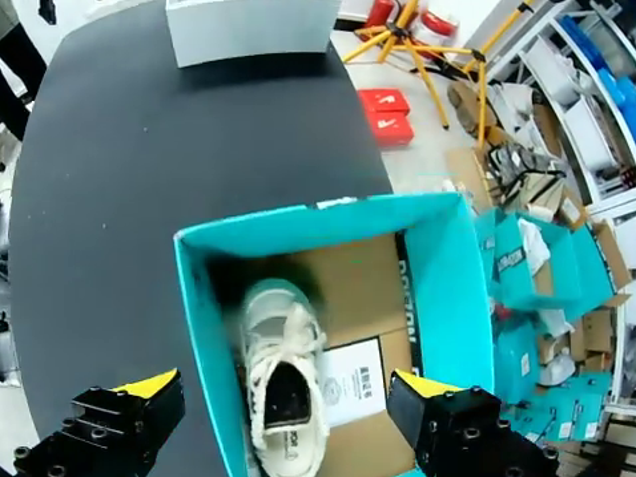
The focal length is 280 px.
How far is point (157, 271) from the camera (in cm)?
35.0
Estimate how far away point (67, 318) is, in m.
0.32
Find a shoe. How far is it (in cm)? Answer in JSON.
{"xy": [268, 330], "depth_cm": 30.4}
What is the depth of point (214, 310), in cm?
30.7
